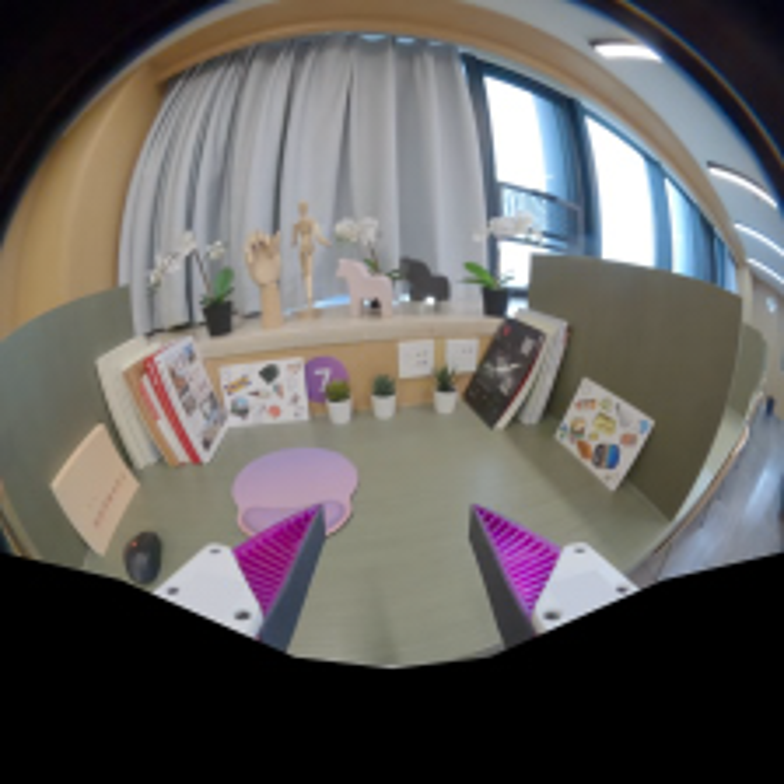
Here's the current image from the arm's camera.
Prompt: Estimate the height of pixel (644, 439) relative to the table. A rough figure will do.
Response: 11 centimeters

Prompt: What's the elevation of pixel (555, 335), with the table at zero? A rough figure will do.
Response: 22 centimeters

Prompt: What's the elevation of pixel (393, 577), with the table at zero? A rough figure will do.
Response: 0 centimeters

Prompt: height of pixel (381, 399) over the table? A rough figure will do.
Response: 5 centimeters

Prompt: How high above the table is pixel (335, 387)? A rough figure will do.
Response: 8 centimeters

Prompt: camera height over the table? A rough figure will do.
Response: 36 centimeters

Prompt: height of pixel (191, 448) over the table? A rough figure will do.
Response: 4 centimeters

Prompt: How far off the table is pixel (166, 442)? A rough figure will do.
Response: 6 centimeters

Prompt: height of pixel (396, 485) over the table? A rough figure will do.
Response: 0 centimeters

